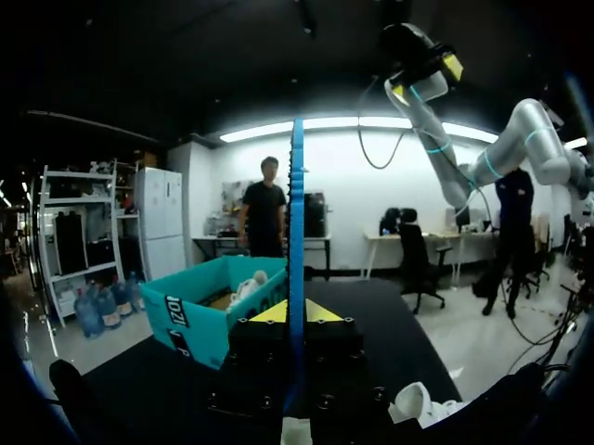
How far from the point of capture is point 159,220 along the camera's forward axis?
2.512 m

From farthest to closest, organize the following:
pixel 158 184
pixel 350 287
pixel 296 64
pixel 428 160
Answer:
pixel 428 160 → pixel 158 184 → pixel 296 64 → pixel 350 287

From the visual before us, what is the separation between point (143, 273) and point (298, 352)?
319.2cm

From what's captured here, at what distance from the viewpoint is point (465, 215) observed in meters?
2.249

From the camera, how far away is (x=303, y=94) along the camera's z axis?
2710 millimetres

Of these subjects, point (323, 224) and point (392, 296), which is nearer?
point (392, 296)

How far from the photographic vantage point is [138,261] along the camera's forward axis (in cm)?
220.8

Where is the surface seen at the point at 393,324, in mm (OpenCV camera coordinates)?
(265, 271, 449)

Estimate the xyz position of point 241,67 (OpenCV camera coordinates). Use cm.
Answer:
(-81.3, -233.4, 205.6)

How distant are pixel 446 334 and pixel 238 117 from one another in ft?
13.866

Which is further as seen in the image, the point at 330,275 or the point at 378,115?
the point at 330,275

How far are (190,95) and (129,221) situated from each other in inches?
92.59

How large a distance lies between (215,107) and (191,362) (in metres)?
4.026

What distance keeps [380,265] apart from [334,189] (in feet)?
4.858

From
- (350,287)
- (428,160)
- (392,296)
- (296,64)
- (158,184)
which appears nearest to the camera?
(392,296)

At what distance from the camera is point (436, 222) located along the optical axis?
2.697 meters

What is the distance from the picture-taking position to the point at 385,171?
2881 millimetres

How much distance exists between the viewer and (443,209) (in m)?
2.651

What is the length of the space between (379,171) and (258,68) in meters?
2.495

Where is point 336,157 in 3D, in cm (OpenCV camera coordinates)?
(64.1, -116.3, 305.7)

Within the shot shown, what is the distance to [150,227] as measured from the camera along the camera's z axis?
2347 millimetres

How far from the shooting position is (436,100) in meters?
2.175

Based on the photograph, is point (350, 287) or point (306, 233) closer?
point (350, 287)
